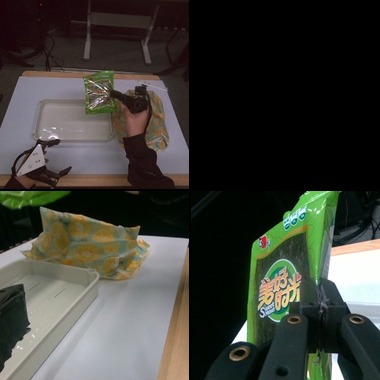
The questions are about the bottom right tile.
Operator: Less than 290 mm from the camera: is that where the green snack packet located at (289, 270) is? (Y/N)
Robot: Y.
Operator: How far do you reckon the green snack packet located at (289, 270) is from the point at (351, 352)?
Robot: About 86 mm.
Operator: Please verify whether the lens is less than 200 mm from the point at (320, 359). (Y/N)
Robot: Y.
Operator: What's the depth to the point at (233, 233)?
Robot: About 1194 mm.
Operator: Between the point at (272, 277) and the point at (355, 295), which is nearer the lens?
Robot: The point at (272, 277).
Operator: The point at (372, 307) or the point at (278, 299): which one is nearer the camera?
Robot: The point at (278, 299).
Operator: i need the depth for the point at (351, 352)
Robot: About 65 mm.
